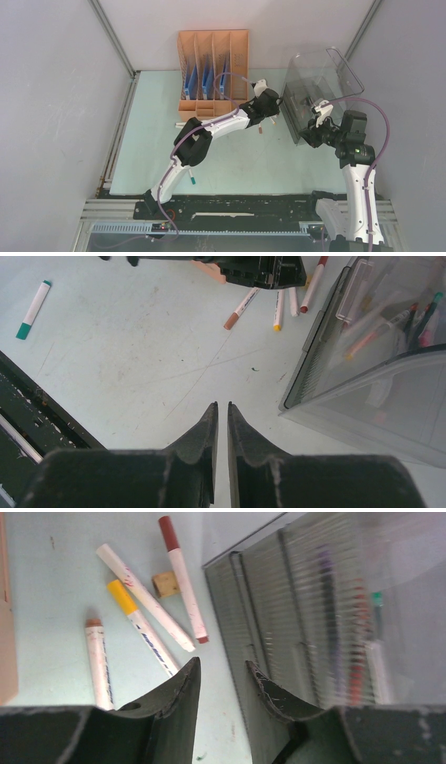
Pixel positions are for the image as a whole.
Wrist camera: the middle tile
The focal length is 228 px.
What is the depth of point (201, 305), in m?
0.41
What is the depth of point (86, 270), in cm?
44.2
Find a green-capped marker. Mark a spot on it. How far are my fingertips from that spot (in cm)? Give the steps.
Where the fingertips would meet: at (222, 408), depth ~ 14.9 cm
Green-capped marker: at (32, 308), depth ~ 42.3 cm
Ahead = object depth - fingertip depth = 42.3 - 14.9 = 27.4 cm
Right of the fingertips ~ -36.1 cm
Down from the fingertips ~ -15.5 cm
Total distance = sqrt(ahead**2 + right**2 + down**2) = sqrt(27.4**2 + (-36.1)**2 + (-15.5)**2) = 47.9 cm
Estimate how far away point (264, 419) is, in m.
0.36
